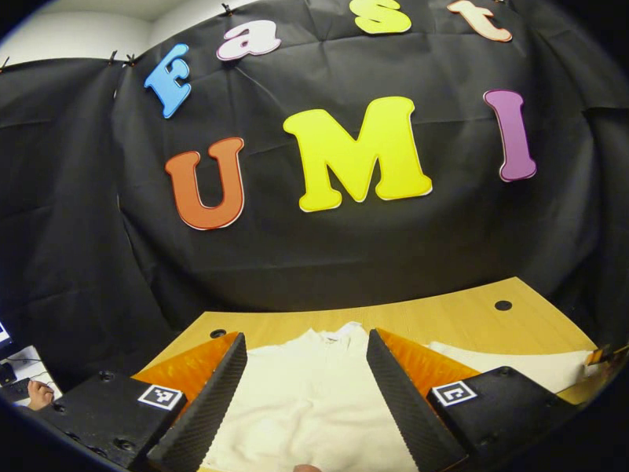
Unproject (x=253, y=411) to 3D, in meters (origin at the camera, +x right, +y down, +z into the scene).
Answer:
(-0.109, 0.366, 0.342)

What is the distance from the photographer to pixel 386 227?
62.5 cm

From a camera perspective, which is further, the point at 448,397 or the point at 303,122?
the point at 303,122

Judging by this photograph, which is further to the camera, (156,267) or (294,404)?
(156,267)

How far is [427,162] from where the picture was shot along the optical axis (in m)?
0.561

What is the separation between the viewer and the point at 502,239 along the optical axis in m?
0.574

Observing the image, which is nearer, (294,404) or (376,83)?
(294,404)

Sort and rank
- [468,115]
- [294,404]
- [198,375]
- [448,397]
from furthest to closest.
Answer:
[468,115]
[294,404]
[198,375]
[448,397]

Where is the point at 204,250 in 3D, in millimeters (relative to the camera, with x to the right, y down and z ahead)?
(-351, 56, 749)

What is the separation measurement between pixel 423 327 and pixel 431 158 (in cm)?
47.3

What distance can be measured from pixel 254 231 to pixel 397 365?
0.644 metres

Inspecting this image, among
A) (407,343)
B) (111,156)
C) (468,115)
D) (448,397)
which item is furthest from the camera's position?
(111,156)

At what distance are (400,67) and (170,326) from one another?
1313 mm

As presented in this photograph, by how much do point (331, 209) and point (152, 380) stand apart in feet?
1.958

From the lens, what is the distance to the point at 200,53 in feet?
1.957

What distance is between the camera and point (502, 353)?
13.57 inches

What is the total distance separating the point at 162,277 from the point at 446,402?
0.981 metres

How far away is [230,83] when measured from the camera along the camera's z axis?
617 millimetres

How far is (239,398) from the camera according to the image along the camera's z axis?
38.1cm

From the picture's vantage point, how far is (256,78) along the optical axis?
1.946 ft

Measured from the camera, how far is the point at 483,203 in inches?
22.03

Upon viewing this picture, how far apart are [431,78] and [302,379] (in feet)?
2.901

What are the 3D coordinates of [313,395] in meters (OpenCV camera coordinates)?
(0.000, 0.336, 0.379)
